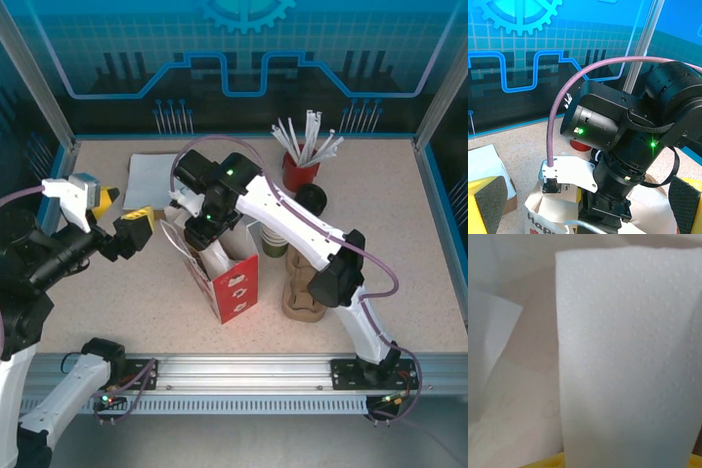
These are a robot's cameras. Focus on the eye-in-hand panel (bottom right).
1. How far are the tips of the gripper jaws from the white napkin at (638, 345)?
It's 5.5 centimetres.
